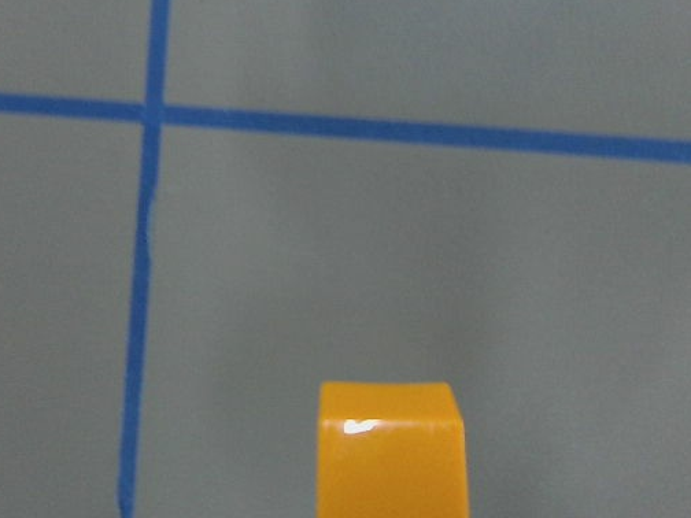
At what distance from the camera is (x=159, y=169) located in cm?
31.3

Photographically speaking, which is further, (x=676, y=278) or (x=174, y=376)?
(x=174, y=376)

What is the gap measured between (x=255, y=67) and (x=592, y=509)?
260mm

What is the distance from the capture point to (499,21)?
285mm

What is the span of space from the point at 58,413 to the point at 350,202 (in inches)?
7.40

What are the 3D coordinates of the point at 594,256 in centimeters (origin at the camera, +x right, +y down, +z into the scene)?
(11.2, -0.1, 28.8)

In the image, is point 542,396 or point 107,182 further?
point 107,182

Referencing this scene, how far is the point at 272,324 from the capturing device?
0.312m

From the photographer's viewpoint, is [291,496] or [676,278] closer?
[676,278]

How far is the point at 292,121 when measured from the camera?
0.991 feet

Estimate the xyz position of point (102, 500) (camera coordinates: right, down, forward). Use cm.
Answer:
(-12.6, 12.5, 33.1)

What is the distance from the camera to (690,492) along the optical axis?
0.954ft

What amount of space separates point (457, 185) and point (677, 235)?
9.9cm

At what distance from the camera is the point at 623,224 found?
28.5 cm

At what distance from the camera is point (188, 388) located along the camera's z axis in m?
0.320

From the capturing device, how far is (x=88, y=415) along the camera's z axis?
32.9 centimetres

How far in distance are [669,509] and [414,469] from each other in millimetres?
214

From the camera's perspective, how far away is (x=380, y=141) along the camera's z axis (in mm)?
297

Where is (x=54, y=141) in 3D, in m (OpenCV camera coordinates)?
(-0.149, -0.060, 0.320)

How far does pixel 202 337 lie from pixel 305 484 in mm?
88

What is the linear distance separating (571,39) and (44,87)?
0.258 meters
